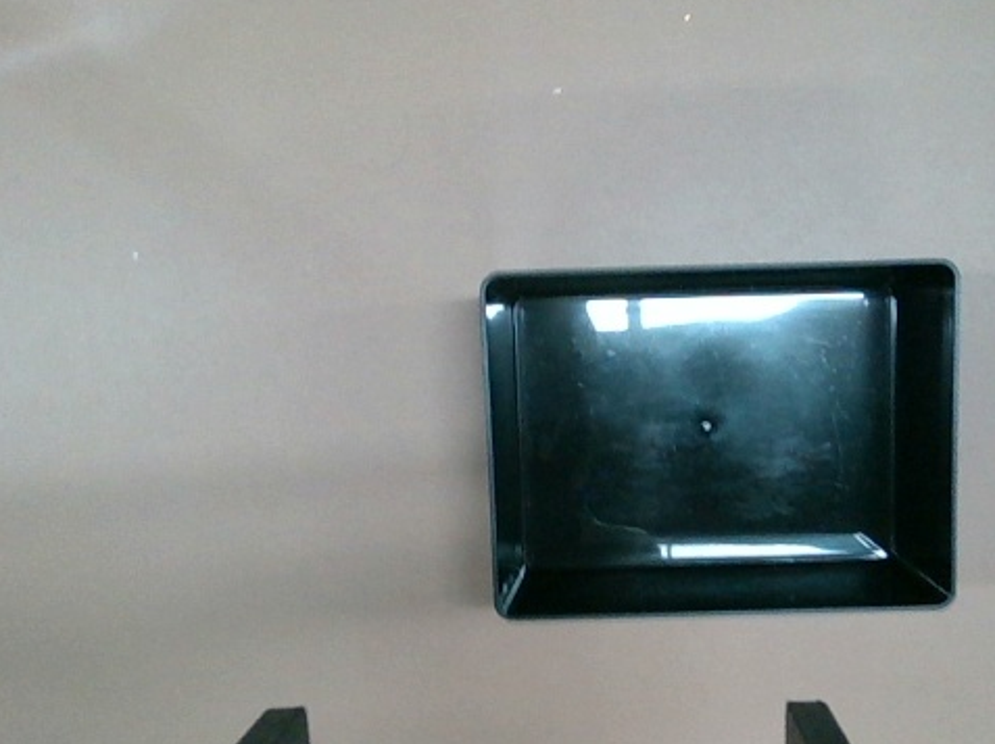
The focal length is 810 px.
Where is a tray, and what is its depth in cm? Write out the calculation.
Position in the image: (718, 438)
Edges: (490, 446), (953, 432)
Span in pixels = √((953 - 490)² + (446 - 432)²) = 463 px
True span ≈ 33.5 cm
Distance = focal length × true span / span in pixels = 810 × 33.5 / 463 = 58.6 cm
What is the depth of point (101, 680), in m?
0.68
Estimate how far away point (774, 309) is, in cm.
63.7
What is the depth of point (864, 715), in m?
0.67
